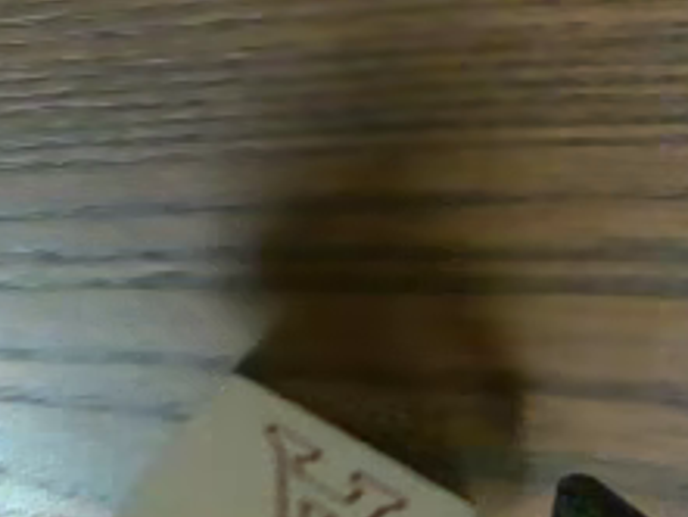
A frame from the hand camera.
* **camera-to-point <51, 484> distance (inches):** 5.0
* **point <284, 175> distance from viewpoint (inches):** 4.3
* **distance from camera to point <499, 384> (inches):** 4.3
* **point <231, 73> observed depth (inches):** 4.2
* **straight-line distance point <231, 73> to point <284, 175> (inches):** 0.5
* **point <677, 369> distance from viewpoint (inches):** 4.1
